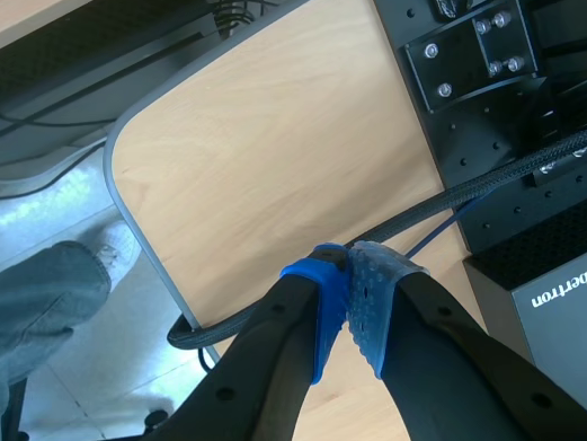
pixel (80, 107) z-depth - 24.3 inches
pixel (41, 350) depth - 31.3 inches
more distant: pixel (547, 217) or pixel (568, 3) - pixel (547, 217)
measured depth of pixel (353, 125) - 13.8 inches
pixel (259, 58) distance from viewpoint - 13.1 inches
